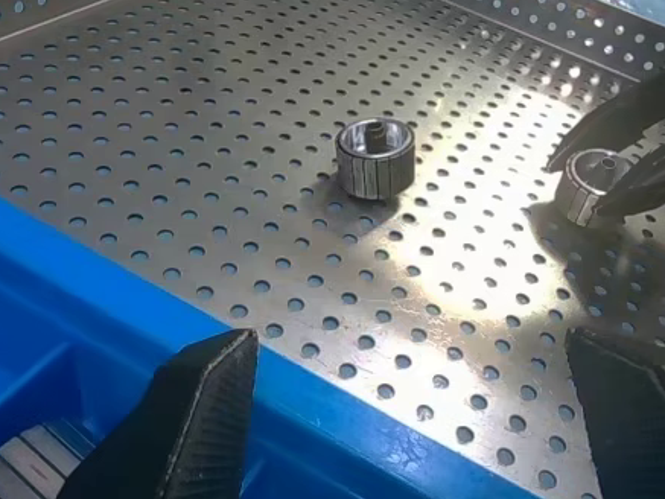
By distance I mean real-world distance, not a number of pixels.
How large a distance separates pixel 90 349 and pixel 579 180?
23.8cm

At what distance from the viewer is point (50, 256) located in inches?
5.61

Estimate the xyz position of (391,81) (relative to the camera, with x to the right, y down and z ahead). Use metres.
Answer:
(0.036, -0.101, 0.368)

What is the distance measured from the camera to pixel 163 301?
0.14 meters

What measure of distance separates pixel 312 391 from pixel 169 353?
0.03m

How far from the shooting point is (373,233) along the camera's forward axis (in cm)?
26.3

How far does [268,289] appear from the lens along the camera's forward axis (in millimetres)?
231

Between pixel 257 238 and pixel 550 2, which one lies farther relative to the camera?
pixel 550 2

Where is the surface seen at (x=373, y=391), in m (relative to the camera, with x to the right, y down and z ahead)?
(0.014, 0.049, 0.203)

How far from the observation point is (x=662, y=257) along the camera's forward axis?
0.954 ft

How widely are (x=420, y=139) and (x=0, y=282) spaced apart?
0.23 m

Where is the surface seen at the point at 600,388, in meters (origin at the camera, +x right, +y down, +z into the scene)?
(0.041, 0.021, 0.089)

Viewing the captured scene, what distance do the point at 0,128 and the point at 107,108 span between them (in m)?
0.05

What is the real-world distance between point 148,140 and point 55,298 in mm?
160

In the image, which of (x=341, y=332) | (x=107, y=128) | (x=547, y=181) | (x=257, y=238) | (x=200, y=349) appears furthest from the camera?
(x=547, y=181)

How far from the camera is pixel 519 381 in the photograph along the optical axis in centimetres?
21.8

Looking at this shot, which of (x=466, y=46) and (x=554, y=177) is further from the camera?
(x=466, y=46)

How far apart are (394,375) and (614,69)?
0.35 metres

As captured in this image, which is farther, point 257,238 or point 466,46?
point 466,46

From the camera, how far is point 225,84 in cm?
33.2

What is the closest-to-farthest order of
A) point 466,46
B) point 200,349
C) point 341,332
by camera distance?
point 200,349
point 341,332
point 466,46

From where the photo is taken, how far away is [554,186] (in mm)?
320

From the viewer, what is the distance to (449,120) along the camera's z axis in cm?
34.7
